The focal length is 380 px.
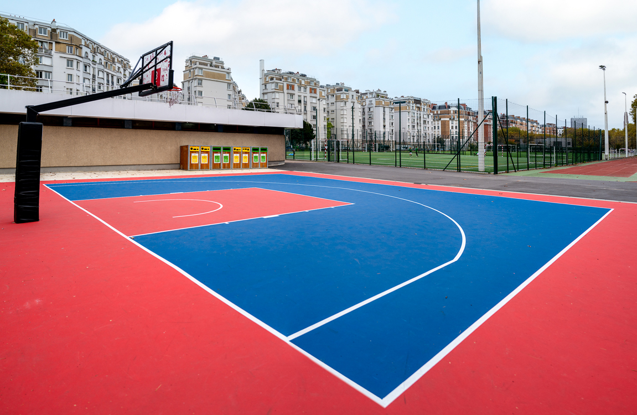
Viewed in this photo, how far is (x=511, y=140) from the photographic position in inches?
1668

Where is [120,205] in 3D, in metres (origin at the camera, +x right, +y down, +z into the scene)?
(-6.26, -0.06, 12.12)

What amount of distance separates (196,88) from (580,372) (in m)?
83.5

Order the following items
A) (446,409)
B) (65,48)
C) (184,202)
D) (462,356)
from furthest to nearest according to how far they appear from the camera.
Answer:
(65,48) → (184,202) → (462,356) → (446,409)

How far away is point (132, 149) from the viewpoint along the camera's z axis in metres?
26.2

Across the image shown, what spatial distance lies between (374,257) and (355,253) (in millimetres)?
411

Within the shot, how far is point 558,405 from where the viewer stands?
282cm

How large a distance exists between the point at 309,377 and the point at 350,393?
1.22 feet

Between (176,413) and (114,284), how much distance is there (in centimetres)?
313

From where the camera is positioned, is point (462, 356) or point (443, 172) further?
point (443, 172)

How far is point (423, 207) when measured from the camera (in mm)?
11969

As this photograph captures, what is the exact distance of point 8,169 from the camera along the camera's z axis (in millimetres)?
22406

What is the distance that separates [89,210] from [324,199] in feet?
24.5

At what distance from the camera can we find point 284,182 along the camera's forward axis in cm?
2056

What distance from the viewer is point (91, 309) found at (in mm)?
4465

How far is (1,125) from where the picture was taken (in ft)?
71.4

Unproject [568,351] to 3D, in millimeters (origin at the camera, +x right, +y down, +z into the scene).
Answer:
(2332, 1344, 3576)

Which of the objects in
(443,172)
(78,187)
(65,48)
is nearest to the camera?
(78,187)

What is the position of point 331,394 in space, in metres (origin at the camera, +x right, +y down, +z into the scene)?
(0.10, 1.42, 2.91)

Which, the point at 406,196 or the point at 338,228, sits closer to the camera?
the point at 338,228

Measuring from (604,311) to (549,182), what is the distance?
1692cm

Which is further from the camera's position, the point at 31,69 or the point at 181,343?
the point at 31,69

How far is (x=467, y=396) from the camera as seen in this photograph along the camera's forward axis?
114 inches
